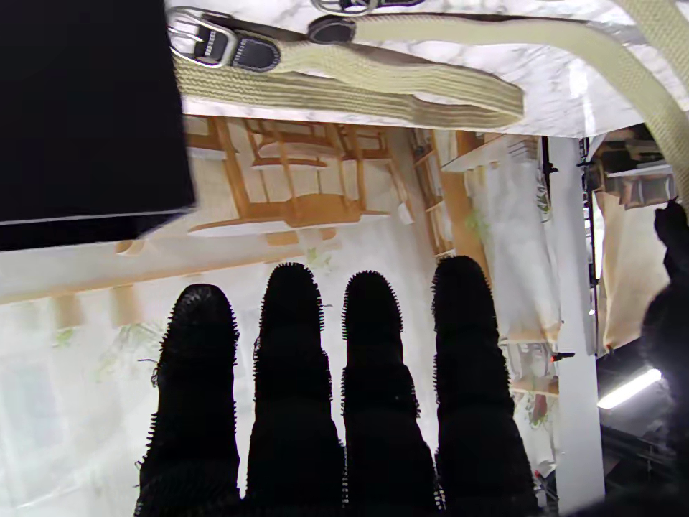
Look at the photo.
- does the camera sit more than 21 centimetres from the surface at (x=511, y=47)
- Yep.
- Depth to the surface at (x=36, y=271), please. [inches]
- Its depth is about 18.2 inches.
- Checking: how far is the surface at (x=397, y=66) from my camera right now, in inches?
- Approximately 13.9 inches.
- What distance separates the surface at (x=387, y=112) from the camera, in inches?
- About 17.0 inches.
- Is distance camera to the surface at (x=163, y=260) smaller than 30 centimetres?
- Nope.
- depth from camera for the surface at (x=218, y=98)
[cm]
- 34.4 centimetres.
